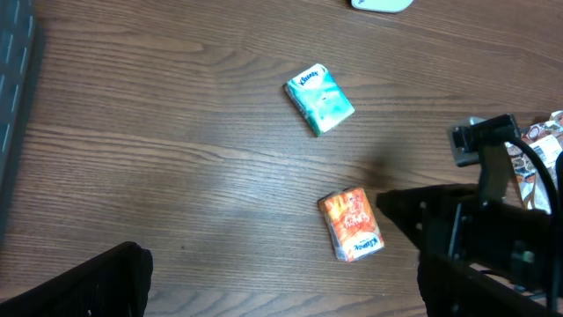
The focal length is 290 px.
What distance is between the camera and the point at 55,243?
285mm

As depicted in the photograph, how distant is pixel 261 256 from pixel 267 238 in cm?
2.2

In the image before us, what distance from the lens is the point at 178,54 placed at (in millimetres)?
335

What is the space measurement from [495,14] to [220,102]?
18.24 inches

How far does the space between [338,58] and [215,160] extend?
0.21m

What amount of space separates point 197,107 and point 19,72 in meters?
0.16

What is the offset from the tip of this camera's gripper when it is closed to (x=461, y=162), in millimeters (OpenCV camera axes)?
(152, -31, 144)

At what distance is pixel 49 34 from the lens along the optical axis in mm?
308

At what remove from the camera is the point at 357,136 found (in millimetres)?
373

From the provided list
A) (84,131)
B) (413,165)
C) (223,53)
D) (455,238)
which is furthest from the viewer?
(413,165)

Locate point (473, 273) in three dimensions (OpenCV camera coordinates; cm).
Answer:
(4.9, 2.9, 7.3)

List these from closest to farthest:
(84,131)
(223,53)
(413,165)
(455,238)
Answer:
(455,238), (84,131), (223,53), (413,165)

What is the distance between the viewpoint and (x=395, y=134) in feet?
1.27

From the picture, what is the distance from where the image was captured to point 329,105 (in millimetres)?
338

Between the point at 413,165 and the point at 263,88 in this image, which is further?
the point at 413,165

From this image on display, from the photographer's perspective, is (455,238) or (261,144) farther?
(261,144)

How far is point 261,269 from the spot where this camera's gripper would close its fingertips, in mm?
250

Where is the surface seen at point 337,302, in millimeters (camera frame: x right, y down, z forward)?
(65, 171, 341)

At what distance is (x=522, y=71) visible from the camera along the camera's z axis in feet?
1.48

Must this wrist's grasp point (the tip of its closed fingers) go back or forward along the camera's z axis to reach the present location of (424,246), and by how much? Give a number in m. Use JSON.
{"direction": "forward", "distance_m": 0.145}

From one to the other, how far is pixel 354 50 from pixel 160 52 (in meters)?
0.25

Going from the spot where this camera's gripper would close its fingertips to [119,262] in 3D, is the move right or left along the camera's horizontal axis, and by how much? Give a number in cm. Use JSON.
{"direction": "left", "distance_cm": 4.7}

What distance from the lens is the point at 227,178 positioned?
33.0 cm

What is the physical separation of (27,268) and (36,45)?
228mm

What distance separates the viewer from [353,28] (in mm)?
393

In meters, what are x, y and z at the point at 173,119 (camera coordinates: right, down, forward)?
(-0.124, -0.046, 0.325)

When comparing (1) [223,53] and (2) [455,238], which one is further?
(1) [223,53]
